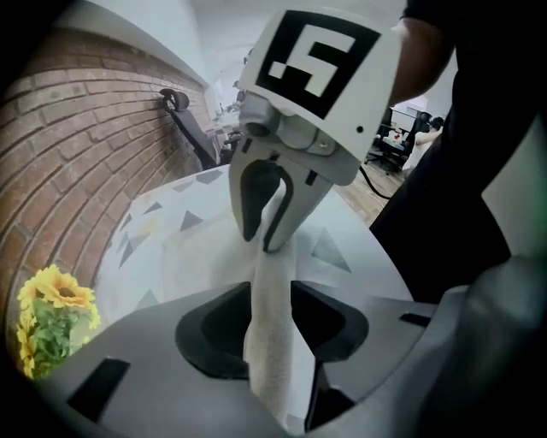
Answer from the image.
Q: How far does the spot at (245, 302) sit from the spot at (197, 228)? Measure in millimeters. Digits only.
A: 194
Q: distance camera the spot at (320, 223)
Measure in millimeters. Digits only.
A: 200
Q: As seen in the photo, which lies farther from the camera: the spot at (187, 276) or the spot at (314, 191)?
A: spot at (187, 276)
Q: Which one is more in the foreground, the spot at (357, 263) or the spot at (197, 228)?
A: spot at (357, 263)
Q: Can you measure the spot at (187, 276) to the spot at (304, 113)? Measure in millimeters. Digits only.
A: 226
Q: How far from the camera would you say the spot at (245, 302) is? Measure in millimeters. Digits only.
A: 68
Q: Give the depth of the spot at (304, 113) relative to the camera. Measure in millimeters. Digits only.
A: 65
